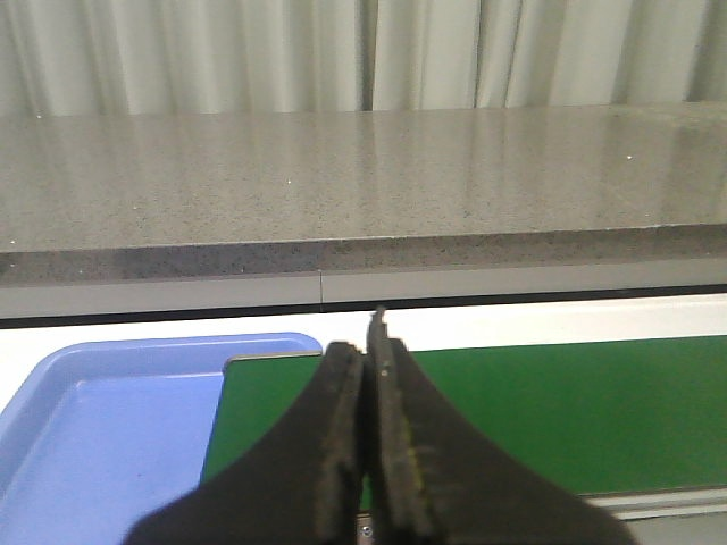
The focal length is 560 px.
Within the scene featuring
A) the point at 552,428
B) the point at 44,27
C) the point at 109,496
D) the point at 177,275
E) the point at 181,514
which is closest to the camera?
the point at 181,514

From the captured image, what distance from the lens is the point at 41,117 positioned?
1138 mm

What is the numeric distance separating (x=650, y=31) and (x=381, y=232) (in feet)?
3.190

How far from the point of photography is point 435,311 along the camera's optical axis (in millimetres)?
645

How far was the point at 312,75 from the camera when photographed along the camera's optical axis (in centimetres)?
119.7

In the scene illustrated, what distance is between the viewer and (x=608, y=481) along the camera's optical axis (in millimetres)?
343

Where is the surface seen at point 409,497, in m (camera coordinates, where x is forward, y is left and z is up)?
(0.070, -0.006, -0.031)

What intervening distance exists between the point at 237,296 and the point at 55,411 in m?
0.209

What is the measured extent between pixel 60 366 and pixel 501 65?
103.0 cm

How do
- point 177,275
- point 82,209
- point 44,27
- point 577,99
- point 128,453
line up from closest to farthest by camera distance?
point 128,453 < point 177,275 < point 82,209 < point 44,27 < point 577,99

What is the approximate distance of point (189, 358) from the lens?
538mm

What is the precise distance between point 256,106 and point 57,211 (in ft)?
1.938

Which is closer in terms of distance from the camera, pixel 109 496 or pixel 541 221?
pixel 109 496

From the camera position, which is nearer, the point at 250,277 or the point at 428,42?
the point at 250,277

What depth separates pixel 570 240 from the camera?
62.4 centimetres

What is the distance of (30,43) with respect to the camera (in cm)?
107.9

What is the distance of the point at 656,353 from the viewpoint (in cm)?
45.4

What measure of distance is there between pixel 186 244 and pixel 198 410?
0.183 meters

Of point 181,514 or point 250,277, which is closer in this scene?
point 181,514

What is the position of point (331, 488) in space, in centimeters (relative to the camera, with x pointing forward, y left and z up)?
(7.0, 0.4, -3.0)

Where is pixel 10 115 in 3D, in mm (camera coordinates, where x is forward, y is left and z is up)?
(1156, 728, 272)

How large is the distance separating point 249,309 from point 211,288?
4.9cm

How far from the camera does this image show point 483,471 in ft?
0.231
